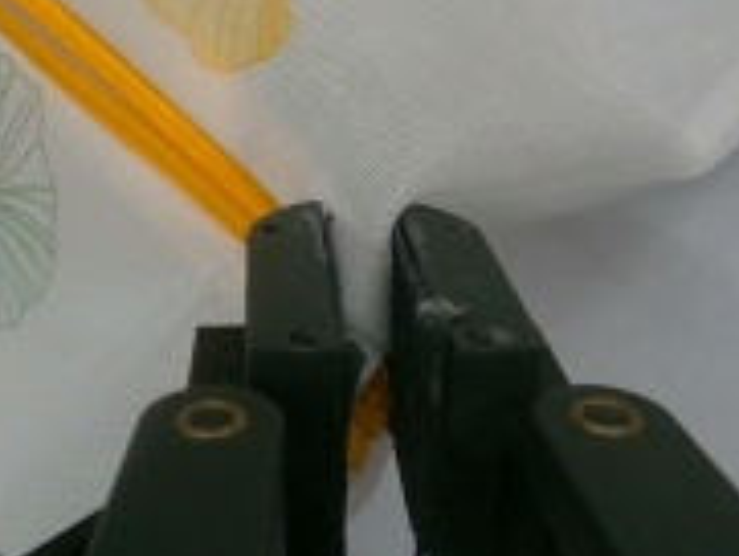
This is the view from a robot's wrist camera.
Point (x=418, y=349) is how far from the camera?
0.085 m
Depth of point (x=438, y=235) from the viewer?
0.098 m
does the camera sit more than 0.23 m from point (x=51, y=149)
no
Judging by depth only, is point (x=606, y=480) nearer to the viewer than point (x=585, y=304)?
yes
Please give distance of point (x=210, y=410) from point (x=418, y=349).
0.022 m
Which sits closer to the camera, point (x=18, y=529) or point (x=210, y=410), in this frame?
point (x=210, y=410)
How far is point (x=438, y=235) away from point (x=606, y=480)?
0.039 m
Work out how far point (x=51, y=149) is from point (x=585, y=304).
0.101 m
